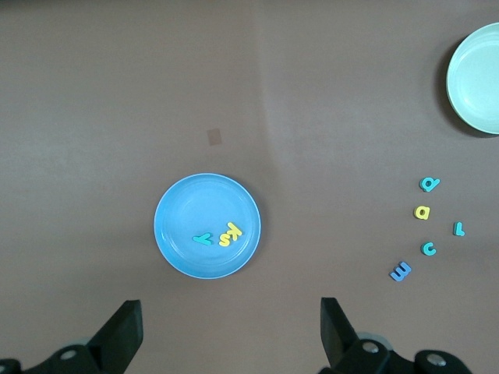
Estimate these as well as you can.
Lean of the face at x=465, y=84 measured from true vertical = 89 degrees
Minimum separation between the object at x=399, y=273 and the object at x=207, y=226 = 26.3 cm
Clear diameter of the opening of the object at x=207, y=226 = 18.6 cm
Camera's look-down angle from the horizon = 87 degrees
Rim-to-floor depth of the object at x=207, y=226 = 1.8 cm
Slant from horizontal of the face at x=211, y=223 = 1 degree
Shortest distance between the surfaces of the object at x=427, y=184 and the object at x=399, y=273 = 14.1 cm
